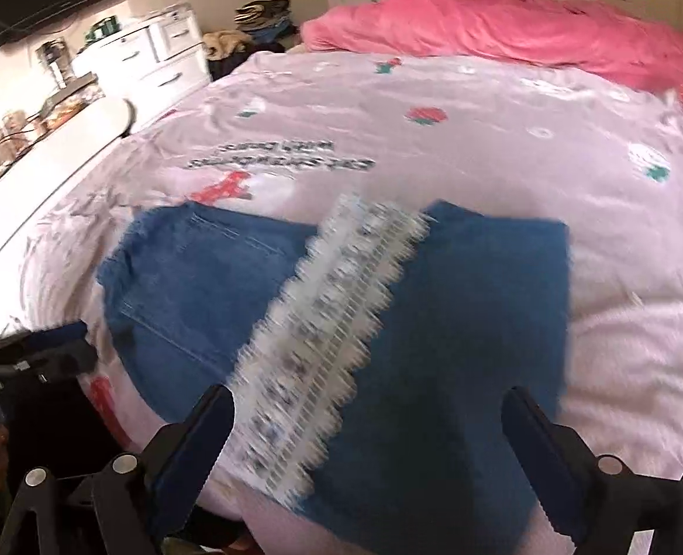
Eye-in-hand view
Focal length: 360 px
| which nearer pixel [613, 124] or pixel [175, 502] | Pixel [175, 502]. |
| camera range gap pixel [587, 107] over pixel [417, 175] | 6.6 cm. |
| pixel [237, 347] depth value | 22.3 cm. |
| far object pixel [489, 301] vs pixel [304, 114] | Pixel [304, 114]. |
